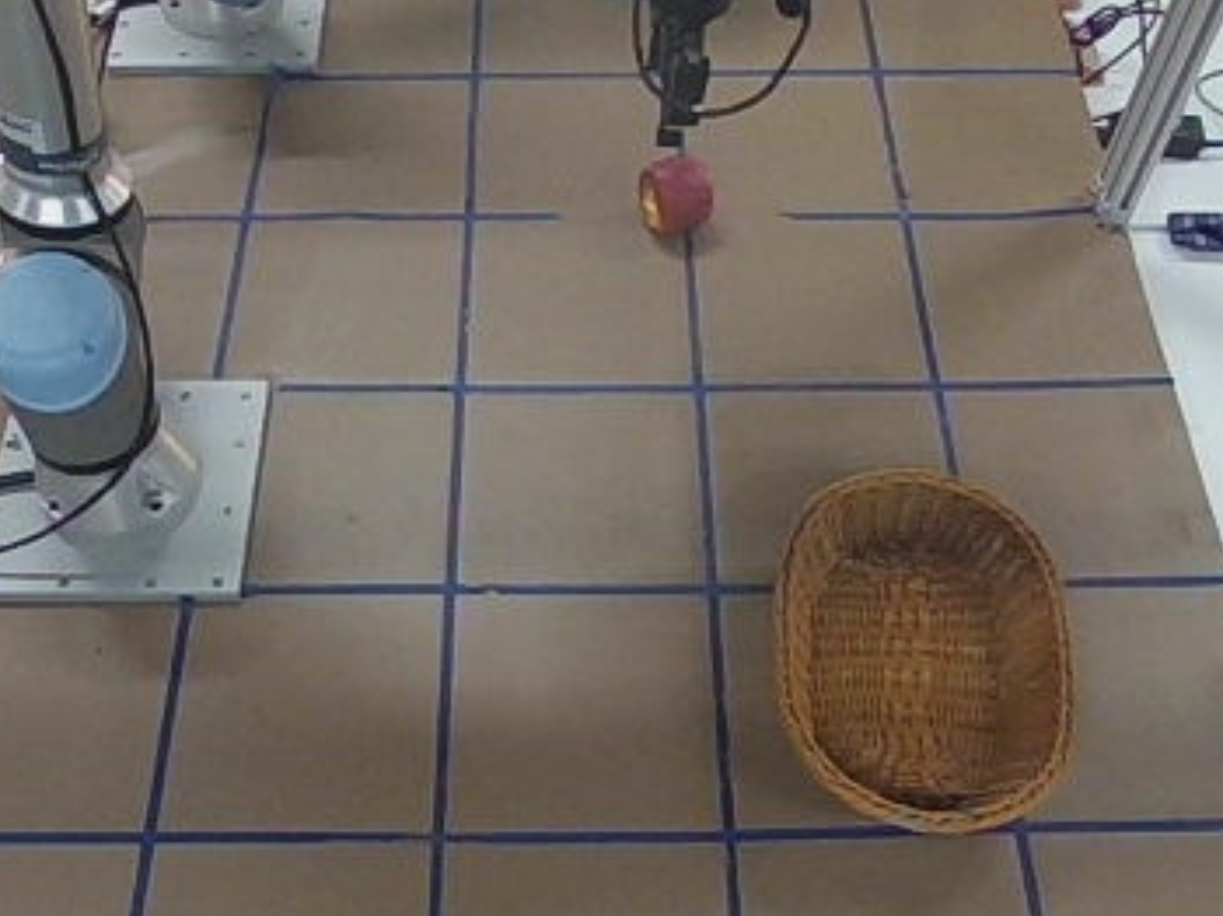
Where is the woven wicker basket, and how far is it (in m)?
(927, 652), 1.124 m
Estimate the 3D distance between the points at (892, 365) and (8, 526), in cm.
87.2
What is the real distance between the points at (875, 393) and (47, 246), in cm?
77.9
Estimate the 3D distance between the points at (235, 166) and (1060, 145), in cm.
93.9
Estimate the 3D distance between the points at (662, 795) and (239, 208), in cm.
83.7
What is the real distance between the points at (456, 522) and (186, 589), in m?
0.254
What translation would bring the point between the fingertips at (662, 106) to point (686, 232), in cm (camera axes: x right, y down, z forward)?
4.4, 3.0, 25.2
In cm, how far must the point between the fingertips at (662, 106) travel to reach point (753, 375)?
27.9
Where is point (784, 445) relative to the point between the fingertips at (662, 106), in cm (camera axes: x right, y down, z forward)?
12.8, 28.2, 11.7
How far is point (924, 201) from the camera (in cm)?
143.6
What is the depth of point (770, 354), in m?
1.321
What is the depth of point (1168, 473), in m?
1.242
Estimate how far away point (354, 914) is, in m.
1.031
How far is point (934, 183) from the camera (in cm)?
144.6
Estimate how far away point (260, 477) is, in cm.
124.3
